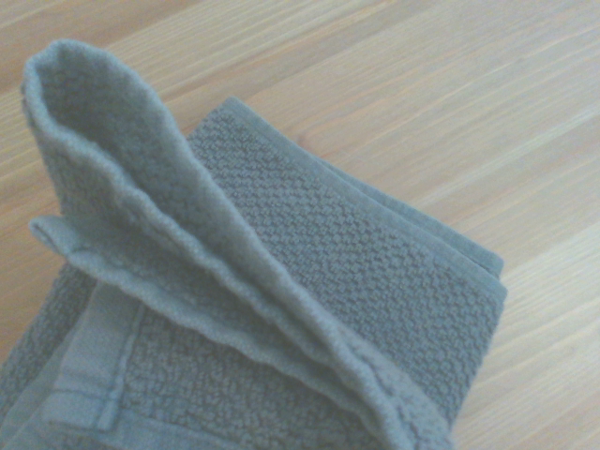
**Where in the image do you see any towel, and how far from the camera (in cm)?**
(x=375, y=282), 25.6 centimetres

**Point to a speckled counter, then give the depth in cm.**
No speckled counter in view, so I can't say.

**How far from the camera would you say point (x=497, y=213) is?**
Somewhere near 28.3 centimetres.

